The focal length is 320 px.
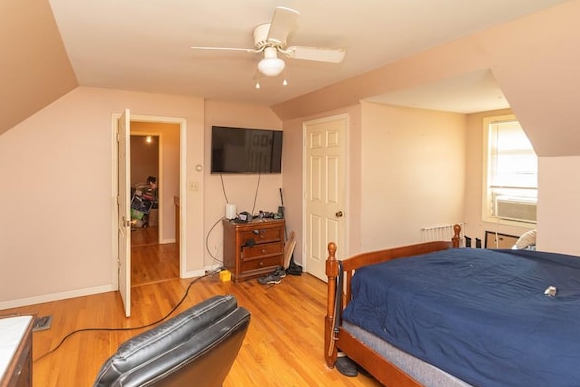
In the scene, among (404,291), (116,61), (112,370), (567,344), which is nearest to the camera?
(112,370)

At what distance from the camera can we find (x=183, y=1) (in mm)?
1765

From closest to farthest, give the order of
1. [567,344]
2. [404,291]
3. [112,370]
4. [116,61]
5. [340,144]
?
[112,370] < [567,344] < [404,291] < [116,61] < [340,144]

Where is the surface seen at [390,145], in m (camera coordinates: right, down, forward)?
(1.14, -0.55, 3.68)

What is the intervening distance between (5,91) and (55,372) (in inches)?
82.7

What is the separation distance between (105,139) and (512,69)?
12.7 feet

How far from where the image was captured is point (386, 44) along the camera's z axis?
2379 millimetres

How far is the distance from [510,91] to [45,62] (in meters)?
3.48

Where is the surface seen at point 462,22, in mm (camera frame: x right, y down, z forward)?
(1084, -1076, 2044)

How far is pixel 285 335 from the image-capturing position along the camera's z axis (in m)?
2.75

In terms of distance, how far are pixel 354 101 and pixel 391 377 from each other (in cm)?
263

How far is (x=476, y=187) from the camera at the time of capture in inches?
172

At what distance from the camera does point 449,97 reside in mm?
3316

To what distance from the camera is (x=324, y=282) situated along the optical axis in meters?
4.05

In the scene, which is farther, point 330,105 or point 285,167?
point 285,167

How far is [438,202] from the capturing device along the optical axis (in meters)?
4.18

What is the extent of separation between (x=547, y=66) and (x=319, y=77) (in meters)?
1.77

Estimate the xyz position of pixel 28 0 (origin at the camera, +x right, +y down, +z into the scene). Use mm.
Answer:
(-1362, -1004, 1646)

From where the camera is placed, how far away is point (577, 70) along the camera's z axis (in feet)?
6.49

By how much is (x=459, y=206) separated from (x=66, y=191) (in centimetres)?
486

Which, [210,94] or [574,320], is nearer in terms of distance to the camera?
[574,320]

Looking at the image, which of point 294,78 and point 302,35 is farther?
point 294,78

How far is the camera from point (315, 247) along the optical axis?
14.1 feet
